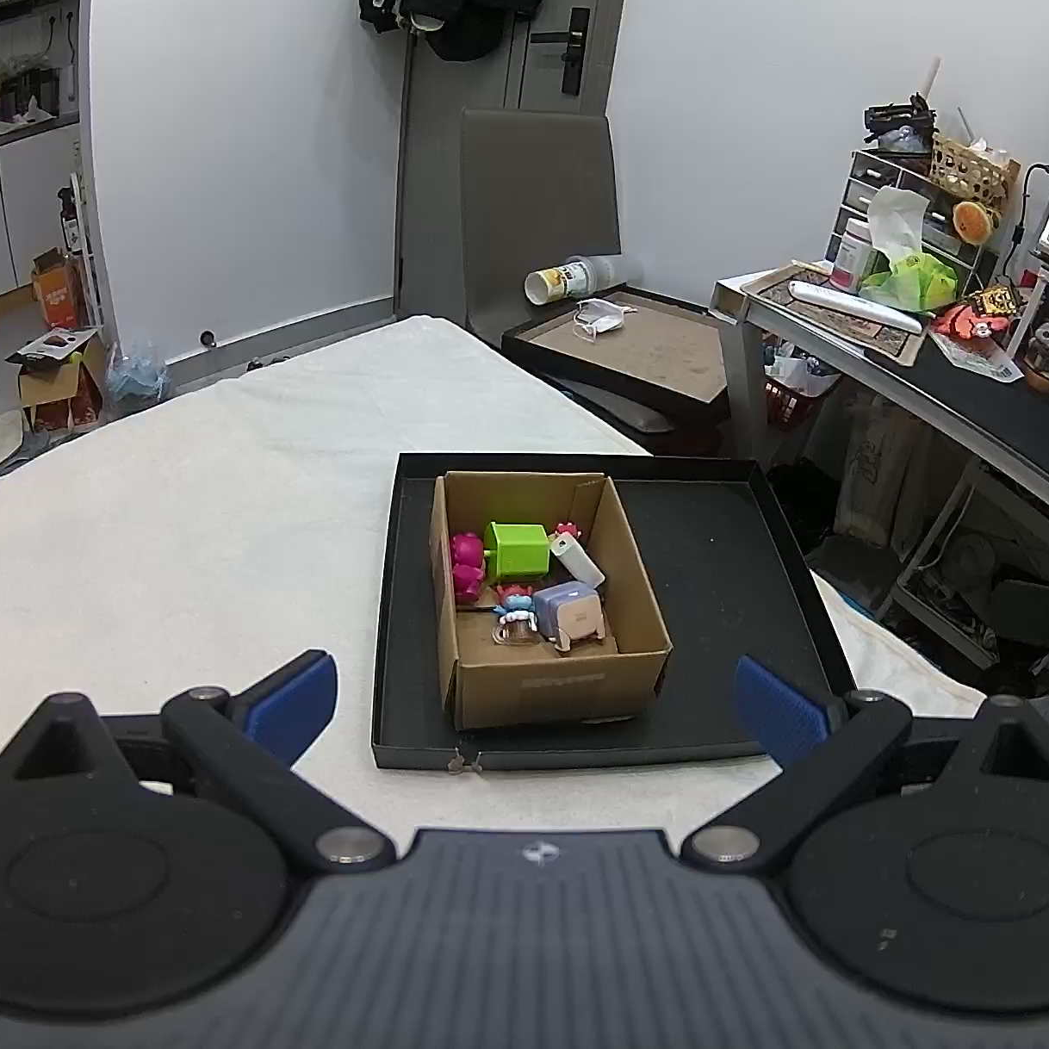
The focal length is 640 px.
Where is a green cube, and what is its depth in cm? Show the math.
Position in the image: (513, 549)
Edges: (484, 553), (549, 547)
Size in pixels = √((549 - 484)² + (553 - 547)²) = 65 px
Physical size ≈ 5.8 cm
Distance from the camera = focal length × physical size / size in pixels = 640 × 5.8 / 65 = 57.1 cm
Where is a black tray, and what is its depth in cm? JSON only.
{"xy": [724, 565], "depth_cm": 65.8}
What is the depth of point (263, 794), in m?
0.066
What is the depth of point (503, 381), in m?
0.893
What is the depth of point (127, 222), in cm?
129.9
